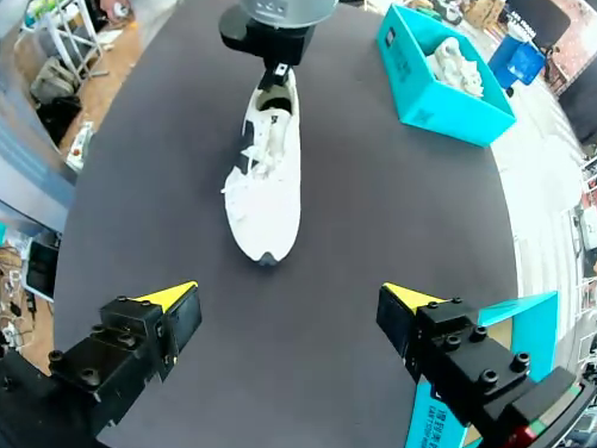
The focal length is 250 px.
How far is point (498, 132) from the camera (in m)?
0.461
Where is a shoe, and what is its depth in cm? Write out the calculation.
Pixel: (262, 188)
Edges: (235, 165), (299, 165)
Size in the image = 299 - 235 = 64 px
Real size ≈ 9.0 cm
Distance from the camera = focal length * real size / size in the image = 250 * 9.0 / 64 = 35.2 cm
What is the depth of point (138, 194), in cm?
36.4
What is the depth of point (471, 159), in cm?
50.5
